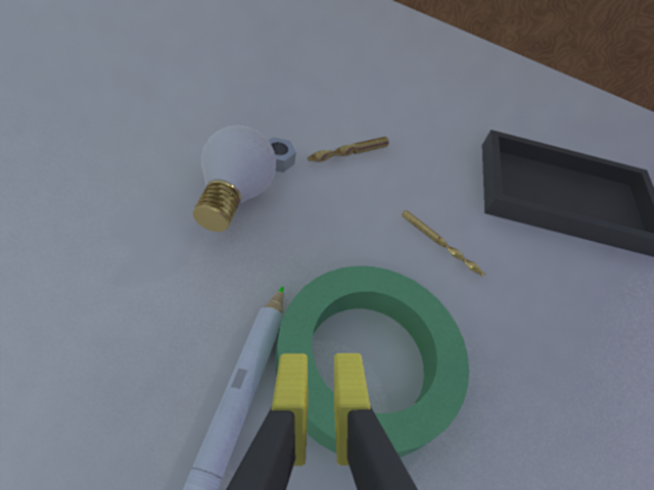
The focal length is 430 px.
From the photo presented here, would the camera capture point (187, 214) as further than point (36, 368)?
Yes

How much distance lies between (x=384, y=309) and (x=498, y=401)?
0.09 meters

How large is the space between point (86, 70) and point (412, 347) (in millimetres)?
378

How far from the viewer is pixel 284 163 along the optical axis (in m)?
0.36

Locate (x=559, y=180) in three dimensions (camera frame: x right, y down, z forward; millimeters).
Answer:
(220, -62, 412)

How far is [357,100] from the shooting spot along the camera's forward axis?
0.44 metres

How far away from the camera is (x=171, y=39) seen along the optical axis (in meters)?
0.45

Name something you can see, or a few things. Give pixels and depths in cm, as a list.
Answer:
- nut [285,150]: 36.9 cm
- bulb [232,174]: 29.6 cm
- marker [236,399]: 23.5 cm
- tray [568,192]: 40.3 cm

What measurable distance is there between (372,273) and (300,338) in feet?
0.22

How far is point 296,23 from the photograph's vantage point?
0.51 meters

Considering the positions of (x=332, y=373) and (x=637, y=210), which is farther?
(x=637, y=210)

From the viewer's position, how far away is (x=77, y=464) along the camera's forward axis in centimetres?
21.9

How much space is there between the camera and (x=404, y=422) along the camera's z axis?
23.4cm

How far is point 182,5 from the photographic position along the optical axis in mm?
496

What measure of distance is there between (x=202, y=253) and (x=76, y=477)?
146 millimetres

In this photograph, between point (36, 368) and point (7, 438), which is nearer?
point (7, 438)

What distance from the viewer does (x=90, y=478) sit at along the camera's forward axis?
0.22m

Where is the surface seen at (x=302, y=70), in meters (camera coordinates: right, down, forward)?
(-0.025, -0.183, 0.457)
